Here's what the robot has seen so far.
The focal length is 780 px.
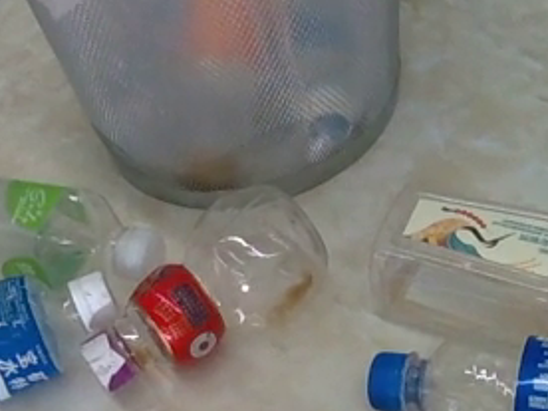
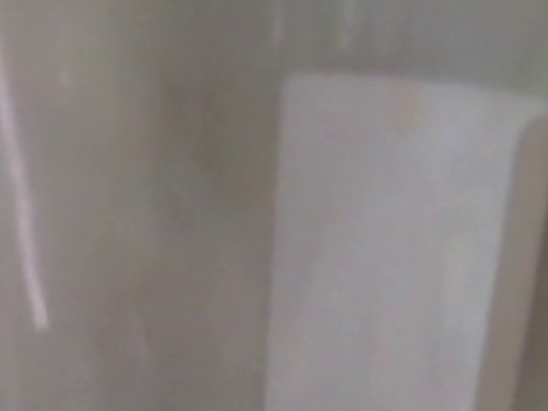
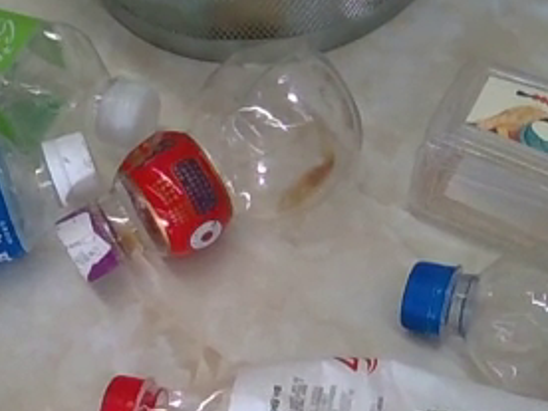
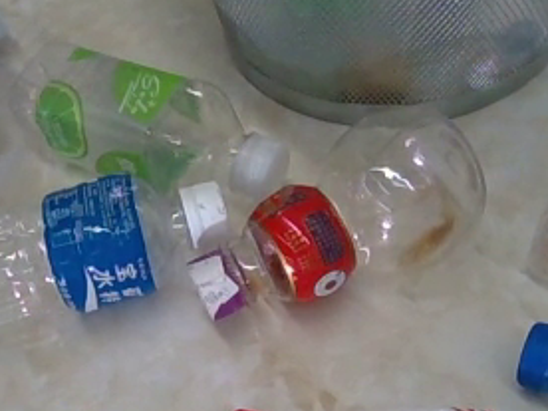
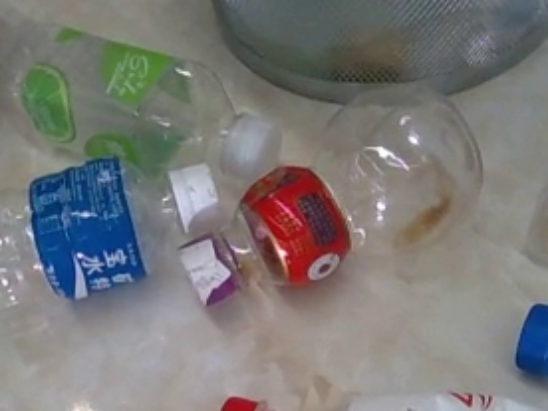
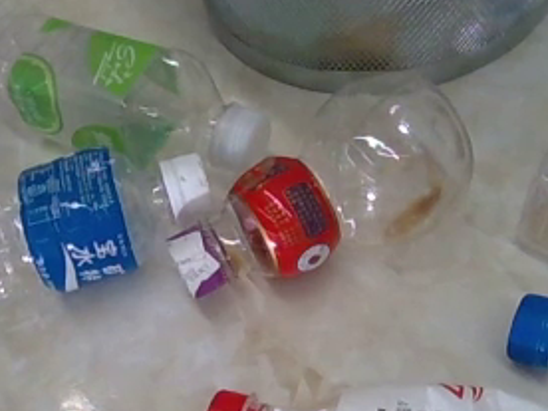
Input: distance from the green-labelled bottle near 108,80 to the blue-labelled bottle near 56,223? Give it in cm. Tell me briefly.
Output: Estimated: 8.9 cm.
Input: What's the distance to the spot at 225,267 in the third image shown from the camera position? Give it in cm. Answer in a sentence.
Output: I'd say 37.3 cm.
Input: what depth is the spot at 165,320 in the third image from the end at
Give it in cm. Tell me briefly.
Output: About 40.3 cm from the camera.
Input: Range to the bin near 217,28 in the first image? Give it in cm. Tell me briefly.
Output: Close to 41.2 cm.
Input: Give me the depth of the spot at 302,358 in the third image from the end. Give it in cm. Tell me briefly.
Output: 38.3 cm.
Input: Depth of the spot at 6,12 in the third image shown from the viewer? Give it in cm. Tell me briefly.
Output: Looks like 39.2 cm.
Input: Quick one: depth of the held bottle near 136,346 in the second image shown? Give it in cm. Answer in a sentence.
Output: The depth is 10.0 cm.
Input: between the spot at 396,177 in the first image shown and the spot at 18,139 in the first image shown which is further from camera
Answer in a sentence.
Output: My answer is the spot at 18,139 in the first image shown.
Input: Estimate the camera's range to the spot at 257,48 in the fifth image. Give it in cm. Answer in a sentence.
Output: The camera is 46.2 cm from the spot at 257,48 in the fifth image.
